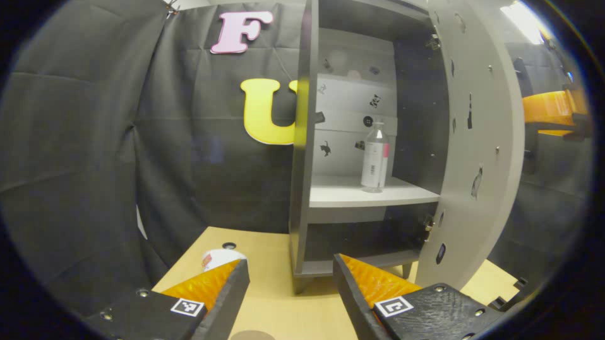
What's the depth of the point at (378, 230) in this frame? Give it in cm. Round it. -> 62 cm
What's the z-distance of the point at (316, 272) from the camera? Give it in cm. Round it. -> 41 cm
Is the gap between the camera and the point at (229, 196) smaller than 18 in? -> no
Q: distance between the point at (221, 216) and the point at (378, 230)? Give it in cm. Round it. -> 66 cm
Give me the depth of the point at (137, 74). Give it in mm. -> 607 mm
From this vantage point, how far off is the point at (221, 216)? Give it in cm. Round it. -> 85 cm
